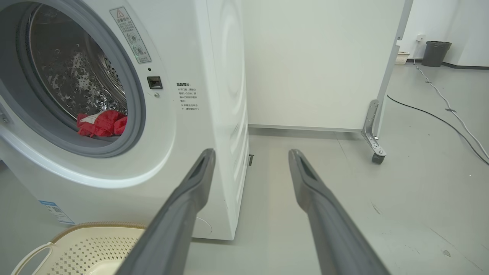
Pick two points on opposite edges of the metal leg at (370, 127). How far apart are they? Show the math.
True size ≈ 24.5 cm
Edge pixels: (368, 108), (376, 162)
Apparent size = sqrt((376 - 368)^2 + (162 - 108)^2) = 55 px
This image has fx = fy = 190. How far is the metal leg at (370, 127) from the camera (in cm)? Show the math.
Distance = focal length * true size / apparent size = 190 * 24.5 / 55 = 84.6 cm
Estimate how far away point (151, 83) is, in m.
0.299
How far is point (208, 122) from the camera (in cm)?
30.8
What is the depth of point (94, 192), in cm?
44.1
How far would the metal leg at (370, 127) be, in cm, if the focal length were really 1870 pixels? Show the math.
Distance = focal length * true size / apparent size = 1870 * 24.5 / 55 = 833.0 cm
